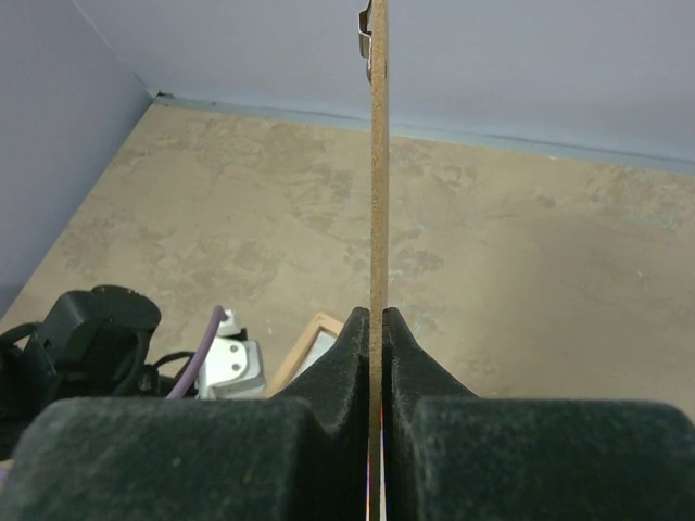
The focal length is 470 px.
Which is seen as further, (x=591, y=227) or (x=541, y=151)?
(x=541, y=151)

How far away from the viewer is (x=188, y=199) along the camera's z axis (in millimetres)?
733

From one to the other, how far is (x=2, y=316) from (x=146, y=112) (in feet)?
1.330

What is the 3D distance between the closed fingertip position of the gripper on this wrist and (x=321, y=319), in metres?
0.427

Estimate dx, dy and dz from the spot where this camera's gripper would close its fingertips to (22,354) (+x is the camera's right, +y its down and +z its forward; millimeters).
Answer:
(-257, 54, 226)

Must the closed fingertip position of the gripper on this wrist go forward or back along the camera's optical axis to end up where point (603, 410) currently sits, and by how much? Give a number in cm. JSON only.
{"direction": "back", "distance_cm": 11.7}

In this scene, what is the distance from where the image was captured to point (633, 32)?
1.466 feet

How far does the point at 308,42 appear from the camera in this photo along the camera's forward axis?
2.087 ft

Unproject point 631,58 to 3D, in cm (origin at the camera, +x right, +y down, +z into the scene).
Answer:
(29.6, -21.1, 47.0)

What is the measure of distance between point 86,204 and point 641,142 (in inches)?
32.25

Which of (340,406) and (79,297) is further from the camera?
(79,297)

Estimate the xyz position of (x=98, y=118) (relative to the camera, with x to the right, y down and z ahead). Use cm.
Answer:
(-42.3, -24.1, 83.4)

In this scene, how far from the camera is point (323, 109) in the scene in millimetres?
739

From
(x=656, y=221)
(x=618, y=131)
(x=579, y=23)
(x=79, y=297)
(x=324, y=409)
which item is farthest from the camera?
(x=618, y=131)

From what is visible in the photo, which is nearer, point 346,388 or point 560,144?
point 346,388

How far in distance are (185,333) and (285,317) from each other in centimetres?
13.7

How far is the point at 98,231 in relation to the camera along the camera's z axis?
75.2cm

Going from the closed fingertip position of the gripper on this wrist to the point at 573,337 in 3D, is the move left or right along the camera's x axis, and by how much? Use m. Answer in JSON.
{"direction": "right", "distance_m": 0.231}

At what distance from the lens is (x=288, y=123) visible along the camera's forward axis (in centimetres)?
75.3

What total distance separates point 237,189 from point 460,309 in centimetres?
38.1

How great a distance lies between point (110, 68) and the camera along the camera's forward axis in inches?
32.93

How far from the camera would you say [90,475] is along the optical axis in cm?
3.2

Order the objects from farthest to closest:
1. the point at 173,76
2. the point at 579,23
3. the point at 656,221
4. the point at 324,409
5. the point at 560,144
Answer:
the point at 173,76
the point at 560,144
the point at 656,221
the point at 579,23
the point at 324,409

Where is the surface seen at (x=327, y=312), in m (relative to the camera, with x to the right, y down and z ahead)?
(-0.023, 0.063, 0.577)

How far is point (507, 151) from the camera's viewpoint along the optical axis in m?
0.614

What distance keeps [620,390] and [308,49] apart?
56.3 cm

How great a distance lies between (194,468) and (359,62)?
660 millimetres
